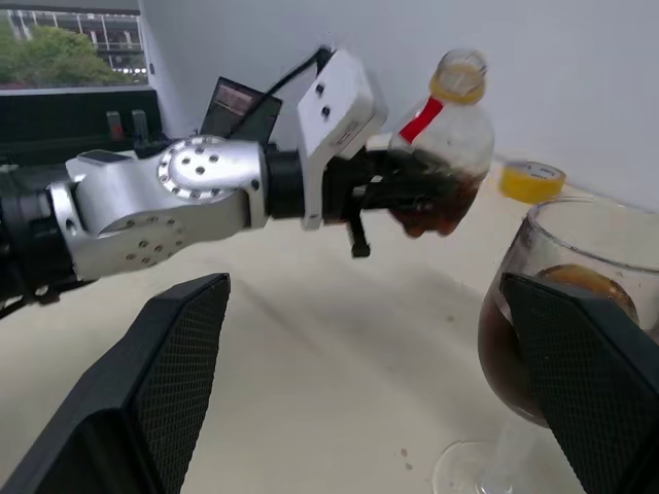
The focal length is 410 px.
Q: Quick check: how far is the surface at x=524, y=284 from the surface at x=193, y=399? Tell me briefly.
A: Somewhere around 7.6cm.
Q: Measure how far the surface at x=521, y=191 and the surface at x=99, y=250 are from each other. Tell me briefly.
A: 57.5cm or so.
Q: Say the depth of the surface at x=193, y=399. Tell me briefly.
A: Approximately 7.7cm.
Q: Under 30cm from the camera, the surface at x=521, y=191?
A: Nope
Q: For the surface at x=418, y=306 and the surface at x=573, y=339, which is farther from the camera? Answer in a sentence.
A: It's the surface at x=418, y=306.
